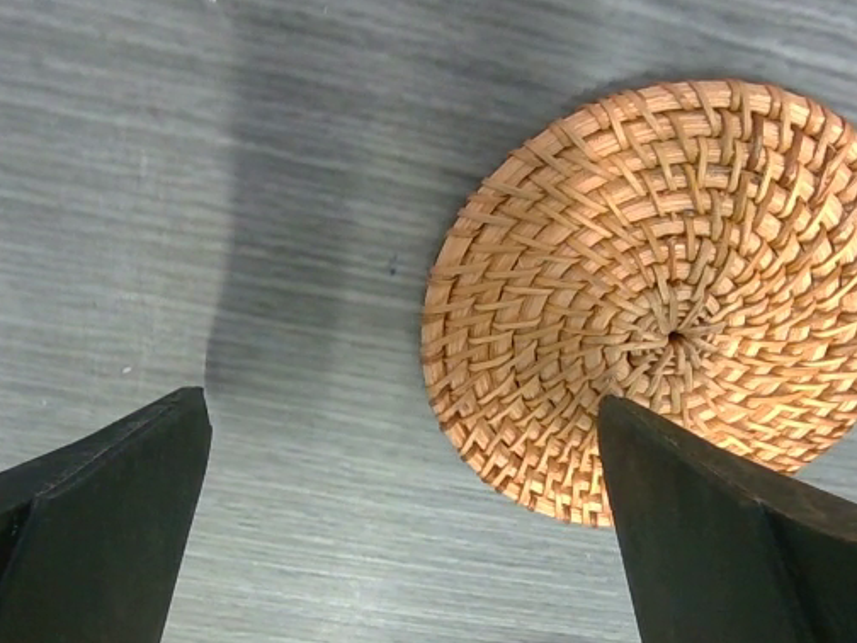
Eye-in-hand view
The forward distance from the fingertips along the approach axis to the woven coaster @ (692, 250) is 0.7 inches.
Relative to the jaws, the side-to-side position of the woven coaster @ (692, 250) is 2.4 inches to the right.
